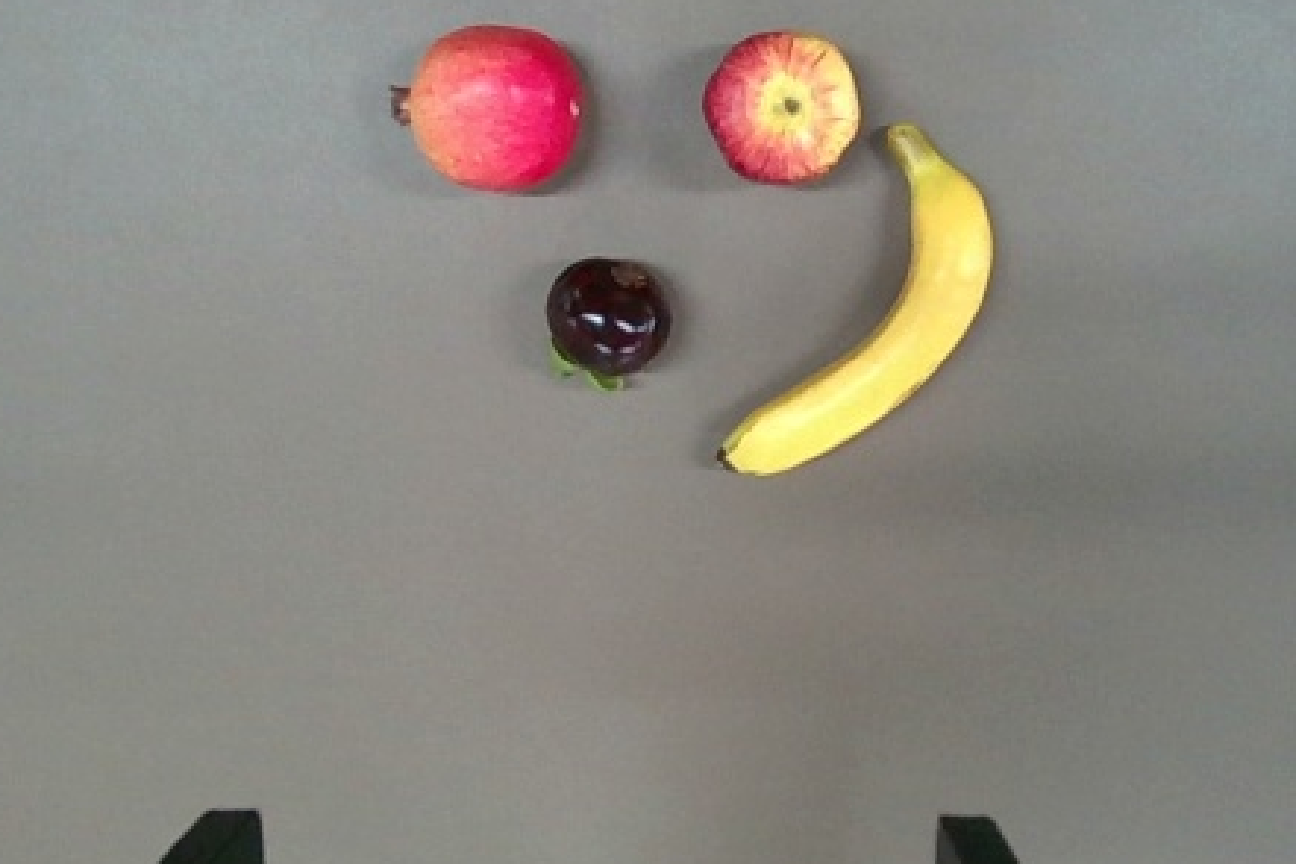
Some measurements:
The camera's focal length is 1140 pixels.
Would a person facing the camera see the uniformly red round fruit at column 489, row 107 to the right of the red-and-yellow apple at column 783, row 110?
Yes.
If pixel rows were numbered from the bottom of the photo upward, which of the red-and-yellow apple at column 783, row 110 or the banana at column 874, row 380 would sit on a higher-numbered row?
The red-and-yellow apple.
When the red-and-yellow apple at column 783, row 110 is spotted before the uniformly red round fruit at column 489, row 107 during a straight side-to-side glance across the photo, toward which side, left or right, is the glance moving?
Left.
If you push the banana at column 874, row 380 toward the centre of the photo, on which side of it are you, right or left?
Right.
